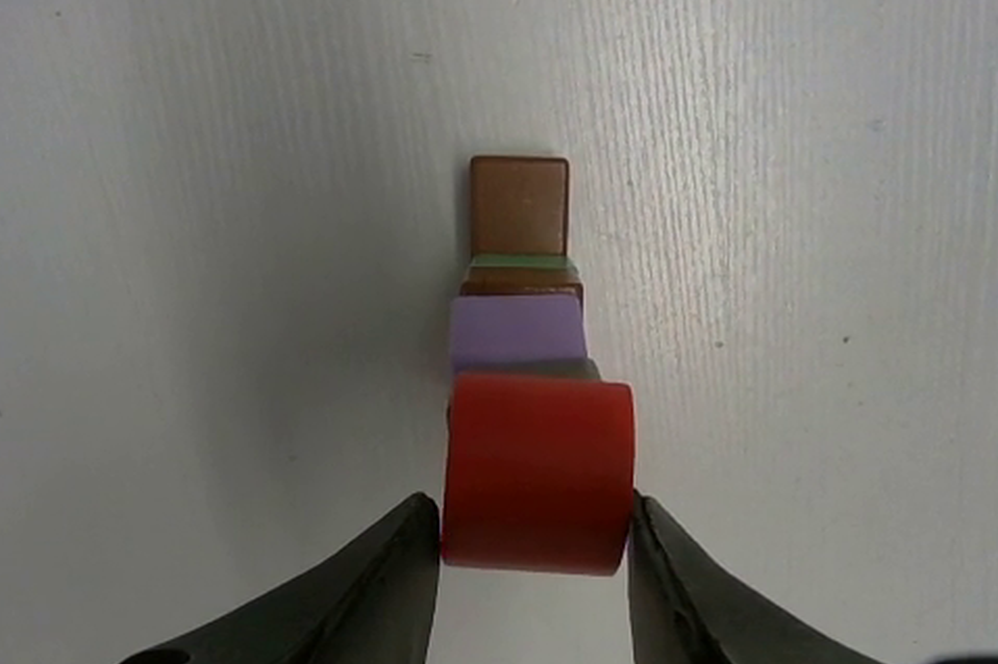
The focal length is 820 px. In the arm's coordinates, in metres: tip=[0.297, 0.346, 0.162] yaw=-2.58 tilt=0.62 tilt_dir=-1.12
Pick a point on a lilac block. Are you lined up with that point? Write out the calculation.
Lilac block: at (528, 325)
Where the gripper would land if it went straight down: (532, 511)
Gap right in the image ~ 0.000 m
Gap up in the image ~ 0.027 m
Image right, in the arm's axes = (cos(yaw), sin(yaw)) = (cos(-2.58), sin(-2.58)) = (-0.846, -0.533)
Image up, in the arm's axes = (-sin(yaw), cos(yaw)) = (0.533, -0.846)
Move = gap right * image right + gap up * image up = 0.000 * (-0.846, -0.533) + 0.027 * (0.533, -0.846) = (0.014, -0.023) m
New position = tip + move = (0.297, 0.346) + (0.014, -0.023) = (0.311, 0.323) m
Distance to move = sqrt(0.014**2 + (-0.023)**2) = 0.027 m
Lined up (within 0.02 m)? 0.027 >= 0.02, so no
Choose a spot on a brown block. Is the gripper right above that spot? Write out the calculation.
Brown block: at (517, 194)
Where the gripper would land if it went straight down: (532, 511)
Gap right in the image ~ 0.000 m
Gap up in the image ~ 0.056 m
Image right, in the arm's axes = (cos(yaw), sin(yaw)) = (cos(-2.58), sin(-2.58)) = (-0.846, -0.533)
Image up, in the arm's axes = (-sin(yaw), cos(yaw)) = (0.533, -0.846)
Move = gap right * image right + gap up * image up = 0.000 * (-0.846, -0.533) + 0.056 * (0.533, -0.846) = (0.030, -0.047) m
New position = tip + move = (0.297, 0.346) + (0.030, -0.047) = (0.327, 0.299) m
Distance to move = sqrt(0.030**2 + (-0.047)**2) = 0.056 m
Lined up (within 0.02 m)? 0.056 >= 0.02, so no
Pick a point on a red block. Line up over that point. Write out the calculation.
Red block: at (540, 450)
Where the gripper would land if it went straight down: (532, 511)
Gap right in the image ~ 0.001 m
Gap up in the image ~ 0.015 m
Image right, in the arm's axes = (cos(yaw), sin(yaw)) = (cos(-2.58), sin(-2.58)) = (-0.846, -0.533)
Image up, in the arm's axes = (-sin(yaw), cos(yaw)) = (0.533, -0.846)
Move = gap right * image right + gap up * image up = 0.001 * (-0.846, -0.533) + 0.015 * (0.533, -0.846) = (0.007, -0.013) m
New position = tip + move = (0.297, 0.346) + (0.007, -0.013) = (0.304, 0.333) m
Distance to move = sqrt(0.007**2 + (-0.013)**2) = 0.015 m
Lined up to begin with (within 0.02 m)? 0.015 < 0.02, so yes
